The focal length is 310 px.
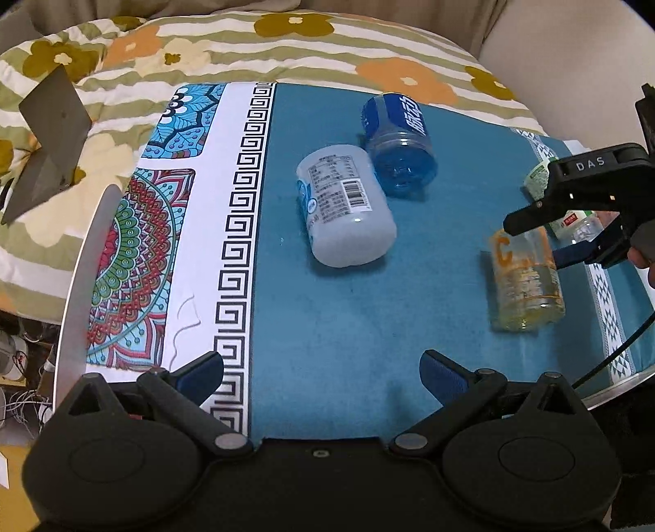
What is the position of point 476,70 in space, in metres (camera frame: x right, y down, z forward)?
(0.563, -0.781, 0.807)

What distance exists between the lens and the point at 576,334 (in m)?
0.242

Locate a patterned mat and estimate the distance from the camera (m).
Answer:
[164,229], 0.225 m

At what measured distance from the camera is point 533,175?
0.909 ft

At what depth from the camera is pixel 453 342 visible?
221mm

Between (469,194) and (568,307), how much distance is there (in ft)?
0.551

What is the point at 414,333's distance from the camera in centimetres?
22.0

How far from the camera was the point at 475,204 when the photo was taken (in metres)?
0.283

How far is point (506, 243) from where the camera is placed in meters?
0.217

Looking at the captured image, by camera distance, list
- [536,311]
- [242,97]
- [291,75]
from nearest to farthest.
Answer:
[536,311], [242,97], [291,75]

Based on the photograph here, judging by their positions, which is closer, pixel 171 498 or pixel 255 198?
pixel 171 498

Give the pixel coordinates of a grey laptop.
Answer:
(49, 139)

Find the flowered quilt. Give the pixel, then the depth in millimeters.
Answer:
(287,41), 689 millimeters

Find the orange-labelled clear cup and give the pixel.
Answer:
[526,282]

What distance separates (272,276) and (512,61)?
54.92 inches

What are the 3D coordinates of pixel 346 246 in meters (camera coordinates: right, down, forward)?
(0.016, -0.024, 0.198)

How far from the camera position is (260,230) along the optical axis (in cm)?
23.6

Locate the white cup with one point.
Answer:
(344, 205)

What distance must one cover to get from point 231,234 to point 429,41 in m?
1.169

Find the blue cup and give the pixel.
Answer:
(399, 143)

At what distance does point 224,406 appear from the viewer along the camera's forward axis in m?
0.181

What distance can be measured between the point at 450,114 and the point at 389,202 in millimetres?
214
